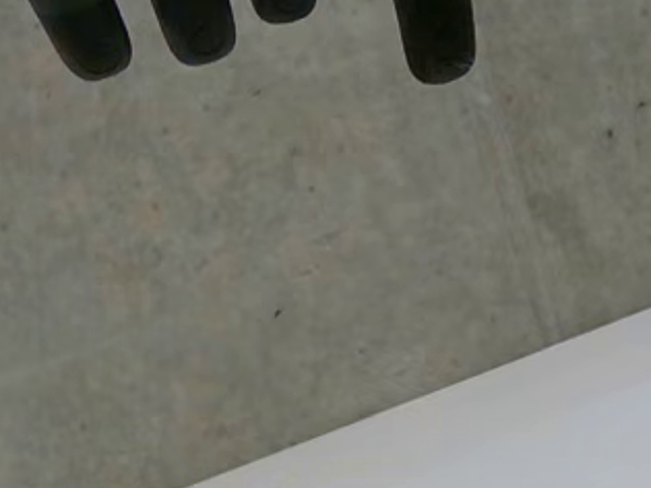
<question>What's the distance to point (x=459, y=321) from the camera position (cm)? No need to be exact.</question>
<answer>64 centimetres.</answer>
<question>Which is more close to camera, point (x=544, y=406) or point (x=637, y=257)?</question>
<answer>It's point (x=544, y=406).</answer>
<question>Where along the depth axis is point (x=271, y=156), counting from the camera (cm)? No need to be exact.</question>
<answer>That's 62 centimetres.</answer>
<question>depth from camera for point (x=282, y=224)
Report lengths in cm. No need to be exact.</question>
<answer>Roughly 62 centimetres from the viewpoint.</answer>
